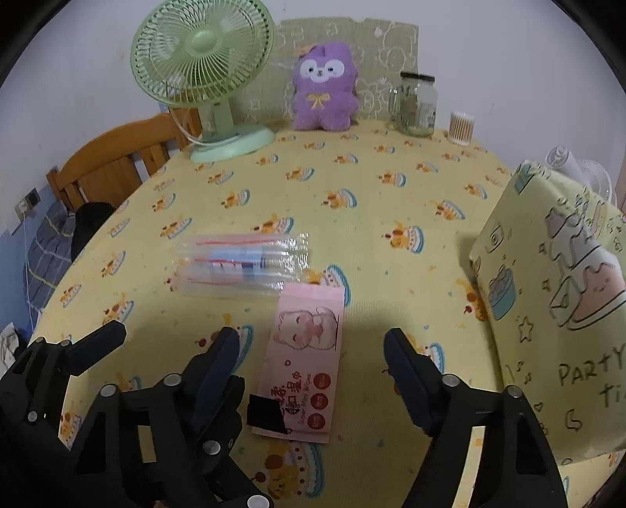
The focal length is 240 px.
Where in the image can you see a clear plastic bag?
(243,262)

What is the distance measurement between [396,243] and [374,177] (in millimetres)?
122

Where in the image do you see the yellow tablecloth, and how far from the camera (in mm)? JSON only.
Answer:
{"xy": [391, 242], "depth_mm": 190}

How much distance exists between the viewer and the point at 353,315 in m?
0.147

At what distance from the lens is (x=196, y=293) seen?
0.550 feet

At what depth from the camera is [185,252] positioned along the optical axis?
201 mm

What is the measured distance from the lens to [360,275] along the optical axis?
0.556ft

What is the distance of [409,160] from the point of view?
0.311 m

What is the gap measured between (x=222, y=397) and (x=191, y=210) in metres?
0.232

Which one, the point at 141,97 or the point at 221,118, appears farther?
the point at 141,97

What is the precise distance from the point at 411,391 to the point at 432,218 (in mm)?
185

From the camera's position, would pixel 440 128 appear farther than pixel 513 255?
Yes

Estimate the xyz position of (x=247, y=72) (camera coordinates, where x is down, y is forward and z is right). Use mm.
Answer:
(-300, 266, -97)

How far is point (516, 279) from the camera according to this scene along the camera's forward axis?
0.318 ft

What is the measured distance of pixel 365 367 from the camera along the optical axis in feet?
0.406

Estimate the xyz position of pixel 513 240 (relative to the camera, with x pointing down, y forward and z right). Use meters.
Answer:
(-0.016, 0.100, 0.114)

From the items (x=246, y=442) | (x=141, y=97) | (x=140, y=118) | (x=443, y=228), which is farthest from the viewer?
(x=140, y=118)

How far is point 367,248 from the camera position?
18.7 cm

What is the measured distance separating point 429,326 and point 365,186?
0.176 metres
